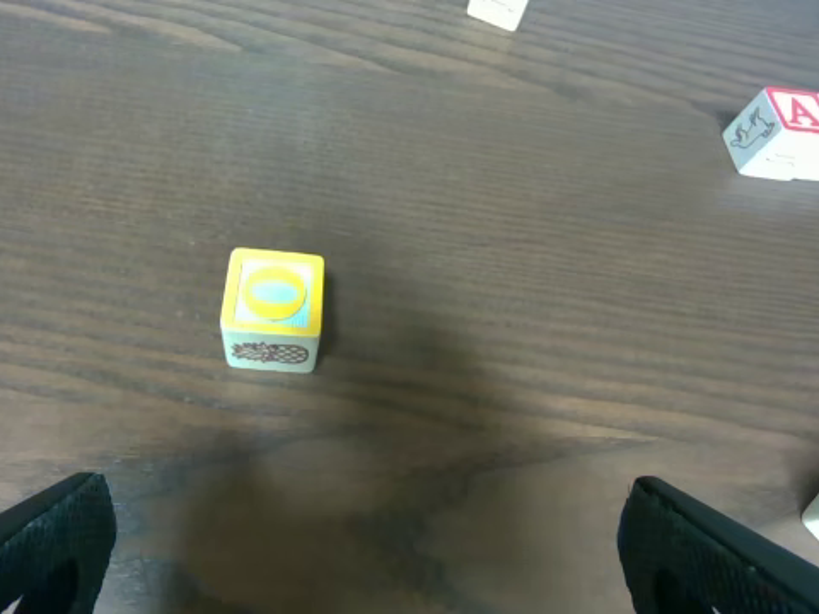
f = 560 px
> How wide must the gripper open to fit around the block at (273,301) in metres? Just the number.
0.030
